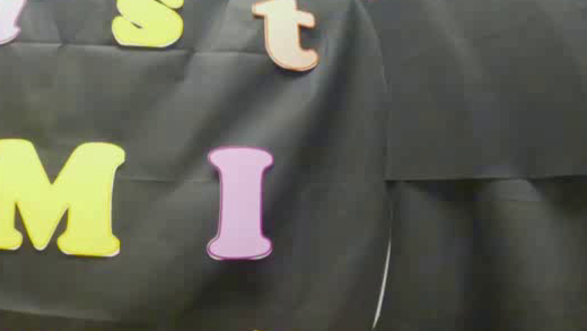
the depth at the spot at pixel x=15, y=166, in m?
0.640 m.

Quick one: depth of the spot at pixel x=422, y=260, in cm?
83.3 cm.

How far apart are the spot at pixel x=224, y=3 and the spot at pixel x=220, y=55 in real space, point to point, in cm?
21.9 cm.

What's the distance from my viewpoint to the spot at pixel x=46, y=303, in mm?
610 mm.

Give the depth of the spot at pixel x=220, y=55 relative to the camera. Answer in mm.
905 mm.

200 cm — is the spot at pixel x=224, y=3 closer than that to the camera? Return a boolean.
True

